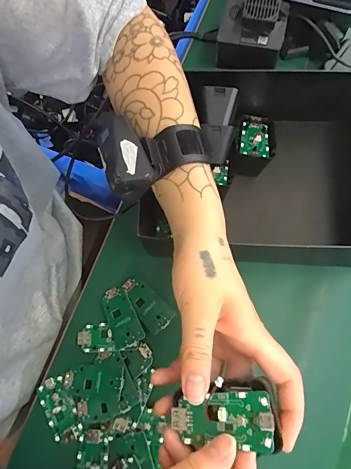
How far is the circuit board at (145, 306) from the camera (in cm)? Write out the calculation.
Endpoints: (123, 283), (167, 327)
Real size ≈ 6.7 cm
Size in the image = √((167 − 123)² + (327 − 283)²) = 62 px
Focal length ≈ 360 px
Depth = focal length × real size / size in the image = 360 × 6.7 / 62 = 38.9 cm
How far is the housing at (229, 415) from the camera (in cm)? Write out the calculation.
Endpoints: (170, 417), (279, 417)
Real size ≈ 7.0 cm
Size in the image = 279 − 170 = 109 px
Depth = focal length × real size / size in the image = 360 × 7.0 / 109 = 23.1 cm
